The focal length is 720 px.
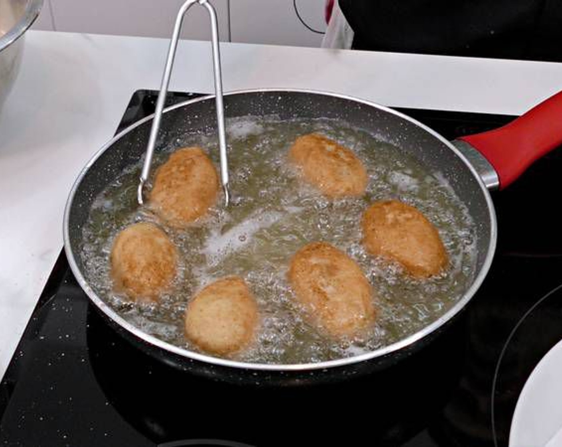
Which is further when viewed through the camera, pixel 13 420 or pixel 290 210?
pixel 290 210

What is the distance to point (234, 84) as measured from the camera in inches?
42.8

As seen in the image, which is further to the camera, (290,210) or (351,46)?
(351,46)

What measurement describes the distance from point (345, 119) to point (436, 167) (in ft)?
0.44

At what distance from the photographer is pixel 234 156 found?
89 cm

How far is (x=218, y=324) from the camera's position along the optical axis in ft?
2.12

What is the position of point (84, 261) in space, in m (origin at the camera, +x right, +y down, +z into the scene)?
(-0.20, 0.04, 0.73)

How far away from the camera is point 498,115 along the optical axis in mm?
1012

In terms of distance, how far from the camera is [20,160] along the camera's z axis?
0.97 meters

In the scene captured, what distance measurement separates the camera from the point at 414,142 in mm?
875

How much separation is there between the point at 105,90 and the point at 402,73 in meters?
0.45

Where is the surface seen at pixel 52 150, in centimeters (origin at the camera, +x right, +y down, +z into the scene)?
(-31, -10, 98)

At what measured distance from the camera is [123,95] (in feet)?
3.51

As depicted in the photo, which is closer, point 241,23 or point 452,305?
point 452,305

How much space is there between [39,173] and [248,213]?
318mm

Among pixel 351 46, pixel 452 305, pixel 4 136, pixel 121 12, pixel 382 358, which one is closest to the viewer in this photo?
pixel 382 358

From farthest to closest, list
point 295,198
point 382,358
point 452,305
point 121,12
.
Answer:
1. point 121,12
2. point 295,198
3. point 452,305
4. point 382,358

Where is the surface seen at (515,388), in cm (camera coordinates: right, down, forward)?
(22, 16, 68)

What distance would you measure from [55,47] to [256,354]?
2.39 ft

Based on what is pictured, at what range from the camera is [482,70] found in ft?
3.63

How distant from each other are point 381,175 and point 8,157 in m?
0.50

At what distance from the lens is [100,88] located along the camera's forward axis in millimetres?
1081

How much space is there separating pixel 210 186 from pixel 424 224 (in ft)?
0.79
